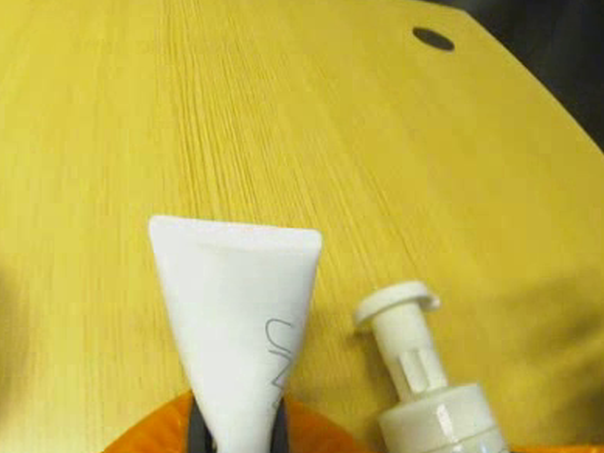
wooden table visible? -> yes
